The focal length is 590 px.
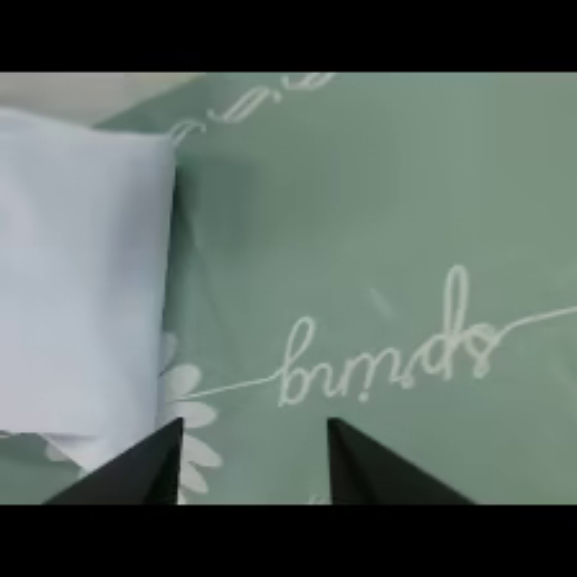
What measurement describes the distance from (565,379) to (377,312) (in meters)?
0.076

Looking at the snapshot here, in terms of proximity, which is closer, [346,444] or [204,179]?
[346,444]

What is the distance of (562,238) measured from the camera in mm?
216

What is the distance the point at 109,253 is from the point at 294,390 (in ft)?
0.356

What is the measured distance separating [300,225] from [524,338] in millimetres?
101

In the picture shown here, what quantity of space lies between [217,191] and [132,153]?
1.71 inches

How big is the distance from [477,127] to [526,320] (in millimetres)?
76

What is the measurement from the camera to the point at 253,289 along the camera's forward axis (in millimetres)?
270

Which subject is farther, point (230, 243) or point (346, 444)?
point (230, 243)

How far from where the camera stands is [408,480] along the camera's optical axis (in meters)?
0.144

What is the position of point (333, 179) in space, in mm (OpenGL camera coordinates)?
(34, 59, -245)

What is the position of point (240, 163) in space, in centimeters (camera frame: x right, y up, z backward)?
(-0.4, 6.8, -25.7)

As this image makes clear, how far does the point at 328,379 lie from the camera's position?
26.6 centimetres

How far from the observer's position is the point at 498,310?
0.758 feet

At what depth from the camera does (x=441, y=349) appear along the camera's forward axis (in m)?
0.243

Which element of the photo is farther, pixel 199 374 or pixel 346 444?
pixel 199 374

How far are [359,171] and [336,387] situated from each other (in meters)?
0.095

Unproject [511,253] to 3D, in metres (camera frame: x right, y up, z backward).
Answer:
(0.099, 0.025, -0.224)

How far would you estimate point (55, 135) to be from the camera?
283 millimetres

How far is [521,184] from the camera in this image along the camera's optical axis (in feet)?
0.716

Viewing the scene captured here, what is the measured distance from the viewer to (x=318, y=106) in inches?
9.47
